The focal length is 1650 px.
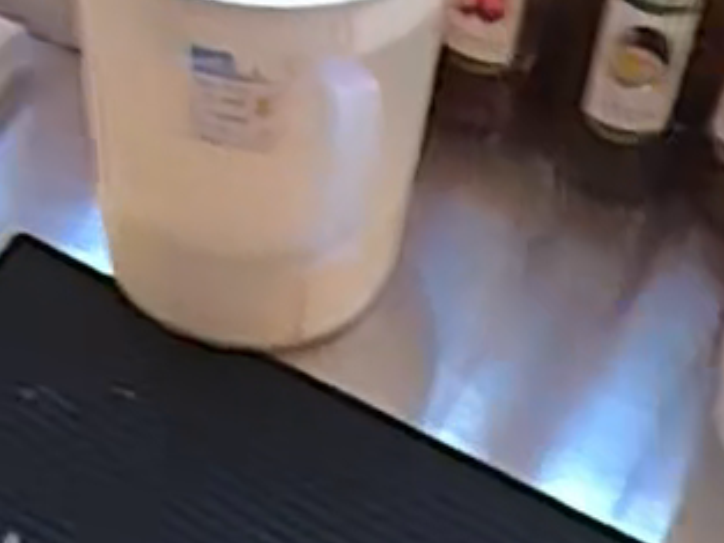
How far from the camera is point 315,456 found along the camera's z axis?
0.71 meters

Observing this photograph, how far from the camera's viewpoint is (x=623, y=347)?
82.3 cm

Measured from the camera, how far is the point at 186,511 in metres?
0.70

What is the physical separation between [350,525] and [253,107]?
196mm

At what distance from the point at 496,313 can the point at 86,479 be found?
0.25 meters

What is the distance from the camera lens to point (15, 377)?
0.73 meters

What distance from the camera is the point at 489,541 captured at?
2.280ft

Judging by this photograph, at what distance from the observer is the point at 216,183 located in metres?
0.65

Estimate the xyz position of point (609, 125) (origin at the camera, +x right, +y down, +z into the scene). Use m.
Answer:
(0.117, -0.069, 0.779)

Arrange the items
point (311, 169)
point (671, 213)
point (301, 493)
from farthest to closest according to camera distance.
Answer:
point (671, 213) → point (301, 493) → point (311, 169)

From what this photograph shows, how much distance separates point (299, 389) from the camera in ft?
2.40

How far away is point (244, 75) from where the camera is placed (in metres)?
0.59

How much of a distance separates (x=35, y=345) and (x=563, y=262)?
0.27 m

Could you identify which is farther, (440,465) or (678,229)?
(678,229)

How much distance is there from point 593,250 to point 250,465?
213mm

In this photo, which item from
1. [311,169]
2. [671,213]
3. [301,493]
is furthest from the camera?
[671,213]

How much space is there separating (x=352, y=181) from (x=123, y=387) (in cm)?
16.8

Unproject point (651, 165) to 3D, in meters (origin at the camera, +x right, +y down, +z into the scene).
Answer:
(0.137, -0.050, 0.782)

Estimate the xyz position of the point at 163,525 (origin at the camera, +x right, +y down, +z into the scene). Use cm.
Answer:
(-8.4, 10.7, 70.0)

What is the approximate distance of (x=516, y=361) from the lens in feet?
2.80

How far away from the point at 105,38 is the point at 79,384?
0.18 m
